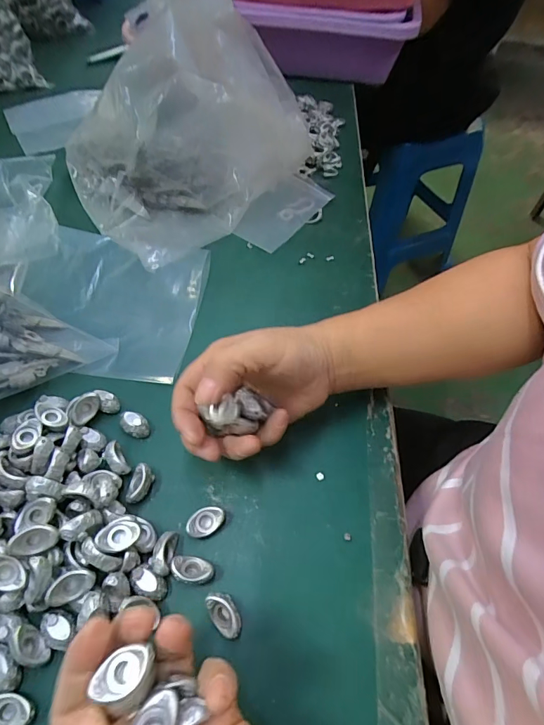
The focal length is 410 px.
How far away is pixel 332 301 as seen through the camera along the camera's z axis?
40.3 cm

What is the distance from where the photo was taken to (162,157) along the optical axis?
1.466 feet

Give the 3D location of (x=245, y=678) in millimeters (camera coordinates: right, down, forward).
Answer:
(-15, 182, 236)

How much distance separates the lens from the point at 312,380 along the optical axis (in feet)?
0.924

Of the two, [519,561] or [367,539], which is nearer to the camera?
[519,561]

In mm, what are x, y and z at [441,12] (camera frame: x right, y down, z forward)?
(273, -562, 661)

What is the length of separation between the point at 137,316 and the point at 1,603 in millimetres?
234

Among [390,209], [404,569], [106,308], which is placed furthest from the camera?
[390,209]

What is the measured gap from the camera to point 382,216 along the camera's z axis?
1095 mm

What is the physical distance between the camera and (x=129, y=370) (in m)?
0.359

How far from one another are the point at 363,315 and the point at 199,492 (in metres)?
0.176

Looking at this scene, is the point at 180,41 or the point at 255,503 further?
the point at 180,41

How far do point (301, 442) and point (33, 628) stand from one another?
0.667ft

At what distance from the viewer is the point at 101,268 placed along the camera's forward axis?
407 millimetres

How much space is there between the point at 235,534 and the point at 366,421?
13.3cm

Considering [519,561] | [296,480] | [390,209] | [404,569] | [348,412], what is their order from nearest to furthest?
[519,561] < [404,569] < [296,480] < [348,412] < [390,209]

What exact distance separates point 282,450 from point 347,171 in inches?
15.28

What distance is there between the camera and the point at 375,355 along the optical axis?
295 millimetres

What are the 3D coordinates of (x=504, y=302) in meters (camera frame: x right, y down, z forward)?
(0.162, -0.042, 0.286)

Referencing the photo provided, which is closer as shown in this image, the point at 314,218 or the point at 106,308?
the point at 106,308

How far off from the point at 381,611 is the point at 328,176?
465 millimetres

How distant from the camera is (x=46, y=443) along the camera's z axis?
0.281m

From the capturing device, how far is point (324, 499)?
0.296 meters
